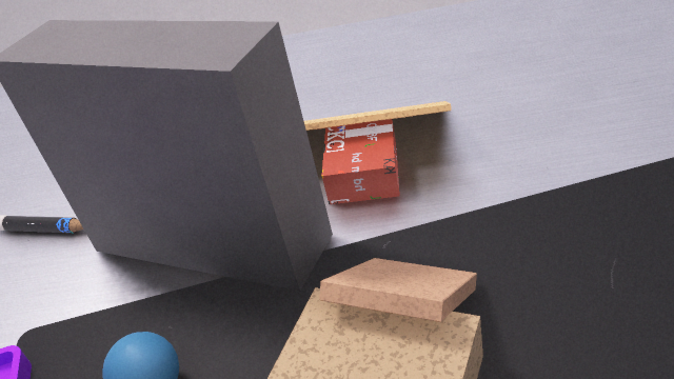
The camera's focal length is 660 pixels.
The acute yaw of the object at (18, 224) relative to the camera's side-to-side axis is 14°.
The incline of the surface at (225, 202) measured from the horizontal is 90°.
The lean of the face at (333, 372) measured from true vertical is 90°.
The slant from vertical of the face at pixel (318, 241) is 0°.
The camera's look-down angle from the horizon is 38°.
